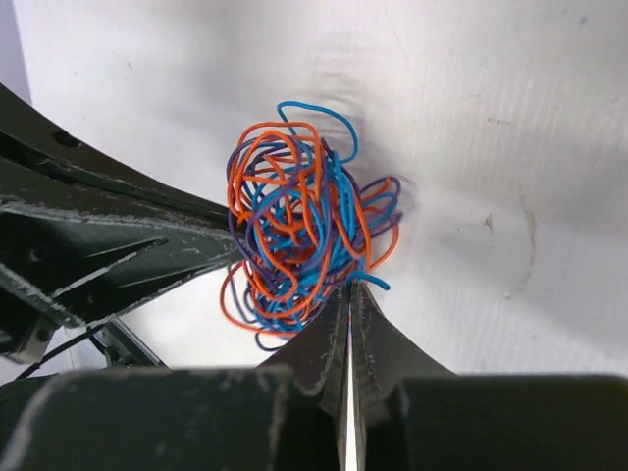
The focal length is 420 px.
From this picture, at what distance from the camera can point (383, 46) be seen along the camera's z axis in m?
0.175

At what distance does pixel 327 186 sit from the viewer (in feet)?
0.551

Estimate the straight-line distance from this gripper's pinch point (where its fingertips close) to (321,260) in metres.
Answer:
0.026

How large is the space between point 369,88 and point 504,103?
6.2 cm

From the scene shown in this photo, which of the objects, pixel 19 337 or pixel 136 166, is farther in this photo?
pixel 136 166

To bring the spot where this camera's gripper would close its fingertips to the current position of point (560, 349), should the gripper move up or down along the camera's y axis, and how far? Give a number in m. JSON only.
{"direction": "down", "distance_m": 0.025}

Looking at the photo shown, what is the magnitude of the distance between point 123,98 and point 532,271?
33.2 centimetres

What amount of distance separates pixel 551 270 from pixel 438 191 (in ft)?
0.175

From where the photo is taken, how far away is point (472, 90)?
15.2cm

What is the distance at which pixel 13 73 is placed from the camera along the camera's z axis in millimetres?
583

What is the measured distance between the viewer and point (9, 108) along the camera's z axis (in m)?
0.168

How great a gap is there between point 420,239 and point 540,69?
8.0 centimetres

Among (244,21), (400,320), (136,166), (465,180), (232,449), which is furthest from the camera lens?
(136,166)

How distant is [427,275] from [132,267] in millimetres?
127

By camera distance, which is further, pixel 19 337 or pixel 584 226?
pixel 19 337

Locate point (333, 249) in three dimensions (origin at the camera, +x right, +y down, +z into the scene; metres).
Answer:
(0.007, 0.005, 0.172)

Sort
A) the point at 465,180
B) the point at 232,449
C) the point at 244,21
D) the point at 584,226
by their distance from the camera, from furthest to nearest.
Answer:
the point at 244,21 > the point at 465,180 > the point at 584,226 > the point at 232,449

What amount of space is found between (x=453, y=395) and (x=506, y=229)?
0.456 ft

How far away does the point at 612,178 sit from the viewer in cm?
12.6

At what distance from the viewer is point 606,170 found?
127 millimetres

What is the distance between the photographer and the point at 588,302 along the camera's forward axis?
0.454ft

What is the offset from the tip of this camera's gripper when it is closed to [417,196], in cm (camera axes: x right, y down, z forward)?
(3.3, -3.4, 3.0)

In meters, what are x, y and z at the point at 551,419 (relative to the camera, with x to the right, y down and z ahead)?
(0.017, 0.013, 0.029)

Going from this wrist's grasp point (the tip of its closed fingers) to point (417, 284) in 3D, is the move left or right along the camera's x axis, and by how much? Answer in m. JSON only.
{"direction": "right", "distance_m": 0.036}

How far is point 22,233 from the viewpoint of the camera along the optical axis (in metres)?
0.170

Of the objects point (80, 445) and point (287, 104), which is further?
point (287, 104)

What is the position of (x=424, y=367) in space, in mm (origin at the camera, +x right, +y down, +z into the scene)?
(20, 24, 76)
